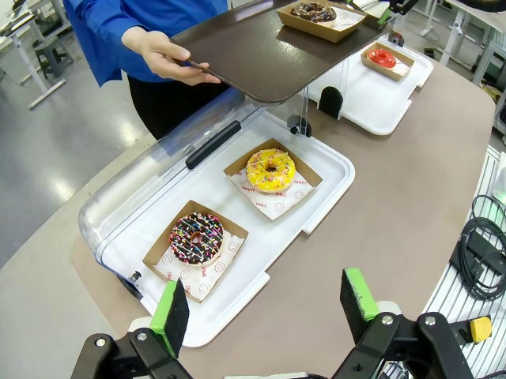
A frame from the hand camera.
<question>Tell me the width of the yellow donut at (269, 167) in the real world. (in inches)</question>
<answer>I'd say 4 inches.</answer>
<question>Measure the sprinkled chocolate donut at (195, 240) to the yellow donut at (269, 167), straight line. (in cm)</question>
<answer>Straight line: 20 centimeters.</answer>
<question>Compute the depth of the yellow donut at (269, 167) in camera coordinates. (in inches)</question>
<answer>Looks like 22 inches.</answer>
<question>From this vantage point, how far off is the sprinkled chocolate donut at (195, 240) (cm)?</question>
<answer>46 centimeters or so.</answer>
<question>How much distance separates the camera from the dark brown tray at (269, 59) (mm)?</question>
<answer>Roughly 428 millimeters from the viewpoint.</answer>
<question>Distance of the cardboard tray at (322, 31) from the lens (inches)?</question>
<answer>About 18 inches from the camera.</answer>
